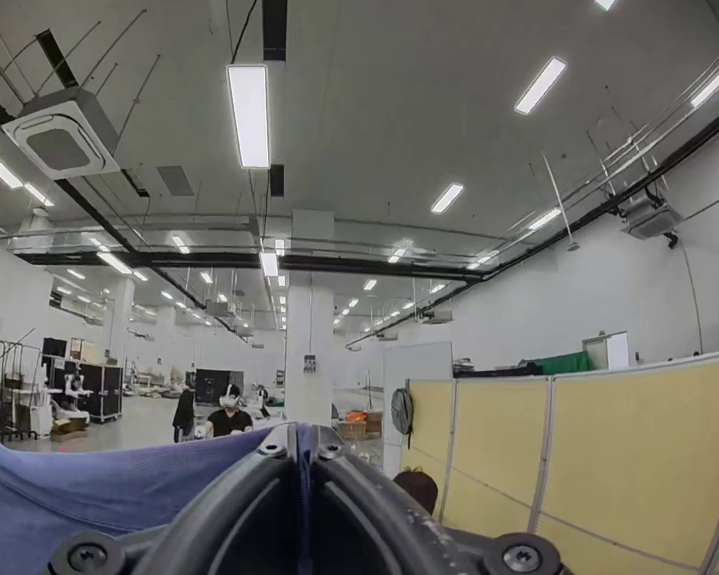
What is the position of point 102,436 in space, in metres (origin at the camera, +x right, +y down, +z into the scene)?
(-4.229, 2.545, 3.492)

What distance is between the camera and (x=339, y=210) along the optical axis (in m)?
7.083

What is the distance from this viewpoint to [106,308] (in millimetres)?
5622

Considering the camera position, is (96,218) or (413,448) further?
(96,218)

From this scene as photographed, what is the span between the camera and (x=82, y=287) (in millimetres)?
5341

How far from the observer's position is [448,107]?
4247 mm

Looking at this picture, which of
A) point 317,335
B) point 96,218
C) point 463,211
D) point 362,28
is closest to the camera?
point 362,28

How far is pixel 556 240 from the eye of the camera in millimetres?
4936

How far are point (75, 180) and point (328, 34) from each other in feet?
19.011

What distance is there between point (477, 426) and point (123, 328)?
289.38 inches

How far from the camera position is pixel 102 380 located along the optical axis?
4.380 m

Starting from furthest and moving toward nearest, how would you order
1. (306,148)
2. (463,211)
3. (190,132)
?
(463,211), (306,148), (190,132)

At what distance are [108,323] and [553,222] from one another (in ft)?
35.625

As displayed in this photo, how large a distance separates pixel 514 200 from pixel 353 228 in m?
3.930

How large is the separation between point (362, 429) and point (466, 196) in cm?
539.3

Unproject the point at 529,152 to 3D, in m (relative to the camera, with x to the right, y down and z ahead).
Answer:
(3.348, -2.566, 5.058)

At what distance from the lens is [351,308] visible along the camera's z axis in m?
7.605

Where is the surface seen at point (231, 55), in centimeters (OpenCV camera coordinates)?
(-153.7, -309.7, 305.0)

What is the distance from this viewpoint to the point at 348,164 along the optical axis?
5540 mm

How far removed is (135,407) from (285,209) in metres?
6.099

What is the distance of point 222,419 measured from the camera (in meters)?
2.701

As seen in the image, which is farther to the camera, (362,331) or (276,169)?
(362,331)
